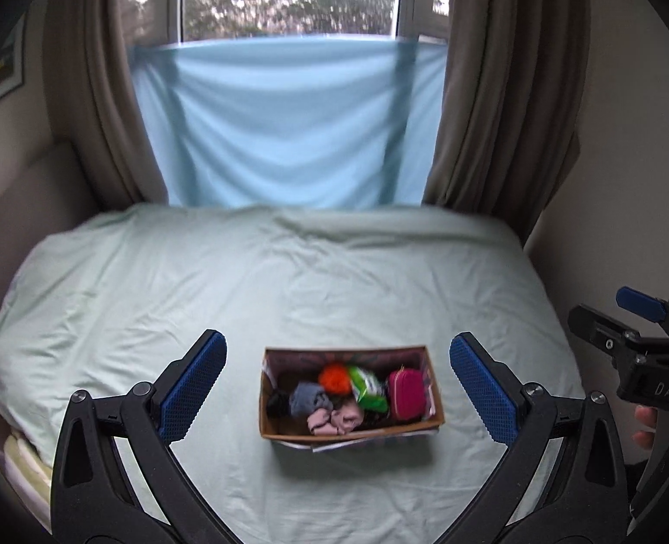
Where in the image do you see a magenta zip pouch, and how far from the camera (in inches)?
(408, 393), 18 in
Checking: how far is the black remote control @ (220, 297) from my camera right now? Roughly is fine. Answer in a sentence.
I don't see a black remote control.
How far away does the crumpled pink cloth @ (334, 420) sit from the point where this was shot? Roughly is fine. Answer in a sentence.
It's about 16 in away.
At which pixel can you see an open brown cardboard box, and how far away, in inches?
(270, 407), 16 in
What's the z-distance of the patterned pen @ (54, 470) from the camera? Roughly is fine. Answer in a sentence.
I can't find the patterned pen in this picture.
